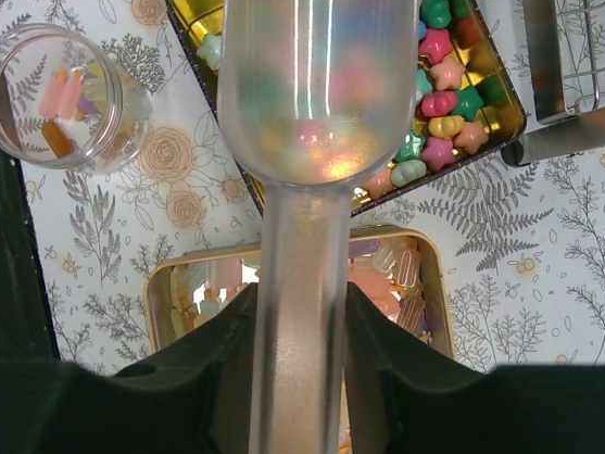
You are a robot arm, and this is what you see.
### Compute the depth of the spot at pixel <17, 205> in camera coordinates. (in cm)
The spot at pixel <17, 205> sits about 31.5 centimeters away.

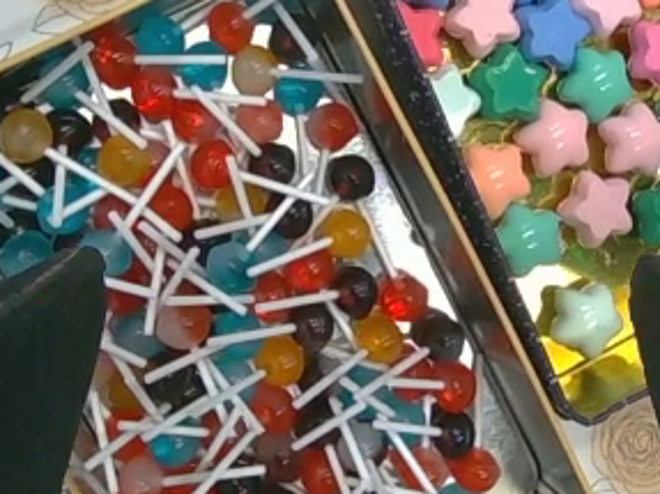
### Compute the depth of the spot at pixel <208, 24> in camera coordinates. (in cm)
The spot at pixel <208, 24> sits about 25.9 centimeters away.

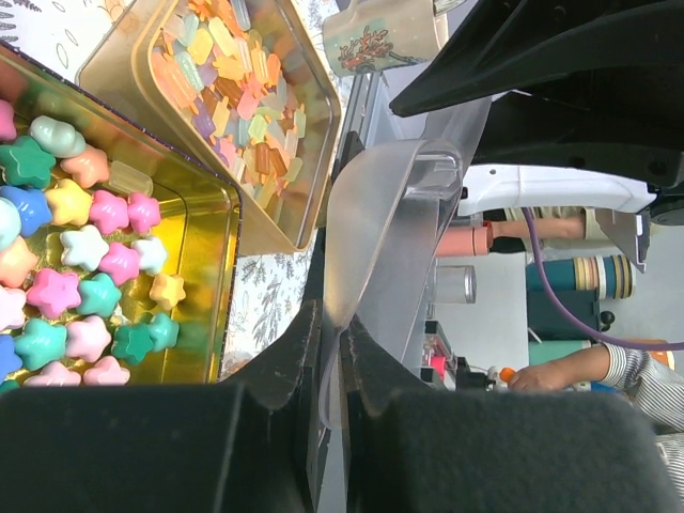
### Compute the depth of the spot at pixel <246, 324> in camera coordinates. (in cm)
The spot at pixel <246, 324> sits about 35.6 centimeters away.

